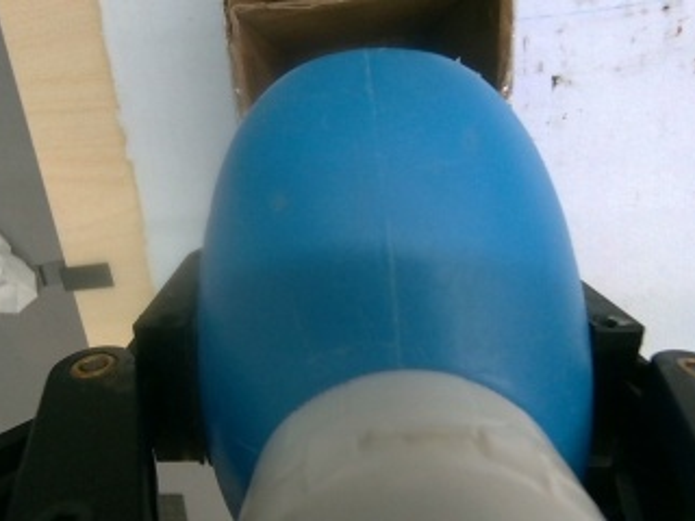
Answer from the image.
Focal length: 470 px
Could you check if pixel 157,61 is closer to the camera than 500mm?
yes
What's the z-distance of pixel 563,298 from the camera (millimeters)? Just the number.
76
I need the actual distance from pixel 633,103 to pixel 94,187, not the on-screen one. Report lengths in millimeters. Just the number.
398
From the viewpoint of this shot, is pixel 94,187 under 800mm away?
yes
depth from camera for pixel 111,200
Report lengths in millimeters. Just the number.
367
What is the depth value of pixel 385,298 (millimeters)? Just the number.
66
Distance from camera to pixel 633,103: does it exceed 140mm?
yes
